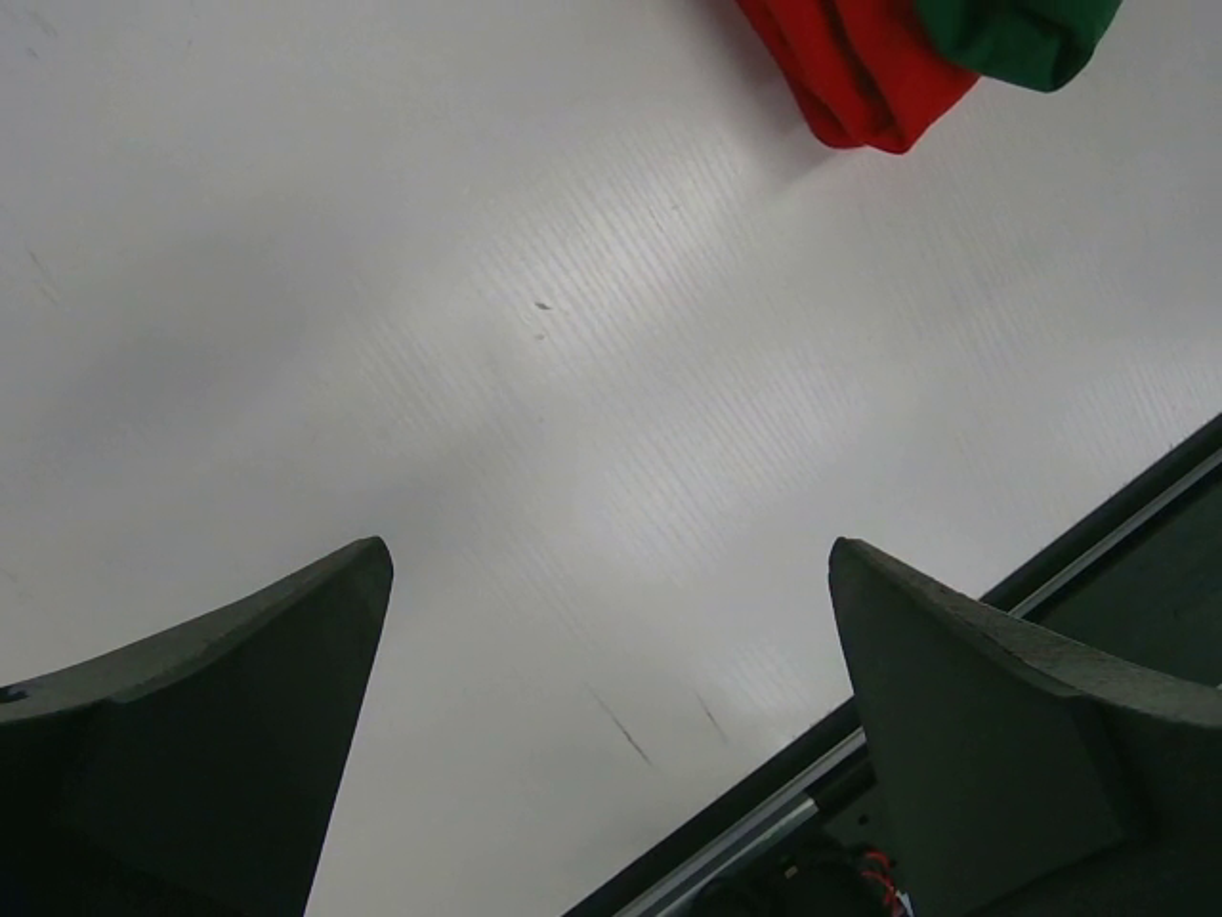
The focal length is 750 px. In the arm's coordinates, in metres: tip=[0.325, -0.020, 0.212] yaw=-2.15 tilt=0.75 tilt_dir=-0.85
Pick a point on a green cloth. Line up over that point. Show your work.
Green cloth: at (1024, 42)
Going straight down, the gripper lands at: (511, 438)
Gap right in the picture ≈ 0.179 m
Gap up in the picture ≈ 0.148 m
Picture right, in the arm's axes = (cos(yaw), sin(yaw)) = (cos(-2.15), sin(-2.15)) = (-0.547, -0.837)
Picture up, in the arm's axes = (-sin(yaw), cos(yaw)) = (0.837, -0.547)
Move = gap right · picture right + gap up · picture up = 0.179 · (-0.547, -0.837) + 0.148 · (0.837, -0.547) = (0.026, -0.231) m
Target = tip + move = (0.325, -0.020) + (0.026, -0.231) = (0.351, -0.251) m
Distance to move = √(0.026² + (-0.231)²) = 0.232 m
Already lined up (within 0.02 m)? 0.232 ≥ 0.02, so no
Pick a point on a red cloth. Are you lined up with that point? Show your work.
Red cloth: at (871, 85)
Going straight down, the gripper lands at: (511, 438)
Gap right in the picture ≈ 0.140 m
Gap up in the picture ≈ 0.142 m
Picture right, in the arm's axes = (cos(yaw), sin(yaw)) = (cos(-2.15), sin(-2.15)) = (-0.547, -0.837)
Picture up, in the arm's axes = (-sin(yaw), cos(yaw)) = (0.837, -0.547)
Move = gap right · picture right + gap up · picture up = 0.140 · (-0.547, -0.837) + 0.142 · (0.837, -0.547) = (0.042, -0.195) m
Target = tip + move = (0.325, -0.020) + (0.042, -0.195) = (0.367, -0.215) m
Distance to move = √(0.042² + (-0.195)²) = 0.199 m
Lined up (within 0.02 m)? 0.199 ≥ 0.02, so no
